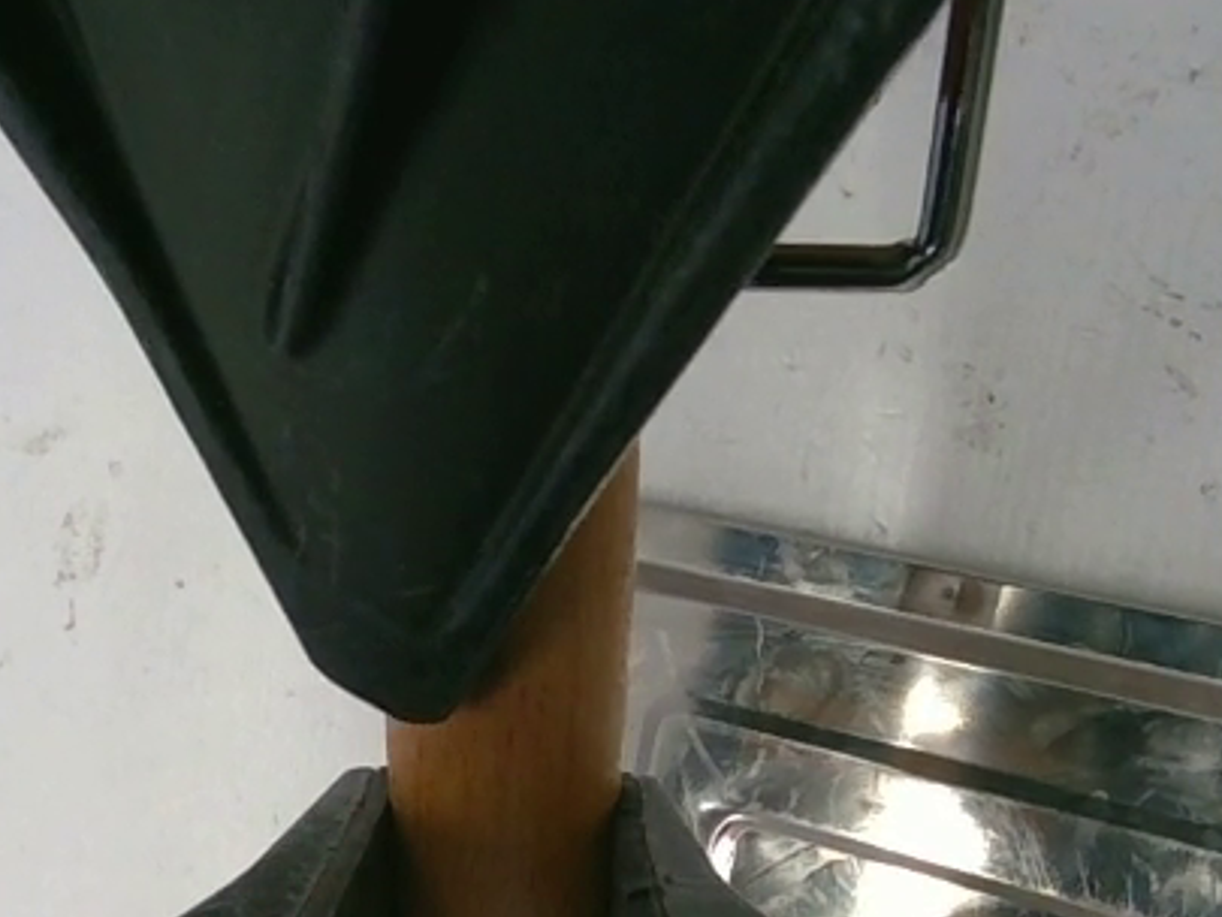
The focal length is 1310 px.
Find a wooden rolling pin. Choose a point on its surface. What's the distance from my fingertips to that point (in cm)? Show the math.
Where the fingertips would meet: at (508, 798), depth ≈ 14.9 cm
Wooden rolling pin: at (502, 770), depth ≈ 12.2 cm
Ahead = object depth - fingertip depth = 12.2 - 14.9 = -2.7 cm
Right of the fingertips ≈ 0.0 cm
Down from the fingertips ≈ -0.6 cm
Distance = √(ahead² + right² + down²) = √((-2.7)² + 0.0² + (-0.6)²) = 2.8 cm
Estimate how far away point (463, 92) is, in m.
0.075
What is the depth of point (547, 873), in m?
0.128
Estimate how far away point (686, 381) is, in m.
0.297
